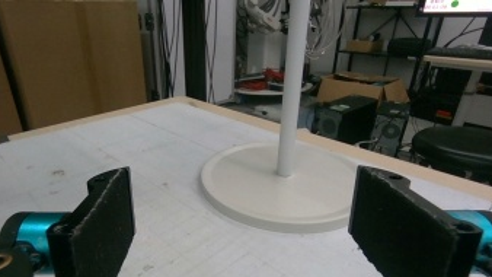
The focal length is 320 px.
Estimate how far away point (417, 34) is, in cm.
269.9
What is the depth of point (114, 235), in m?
0.09
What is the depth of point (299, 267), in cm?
27.2
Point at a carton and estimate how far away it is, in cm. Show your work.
Pixel: (72, 40)
Edge pixels: (10, 64), (140, 47)
Size in the image = sqrt((140 - 10)^2 + (64 - 47)^2) = 131 px
Real size ≈ 75.0 cm
Distance from the camera = focal length * real size / size in the image = 320 * 75.0 / 131 = 183.2 cm
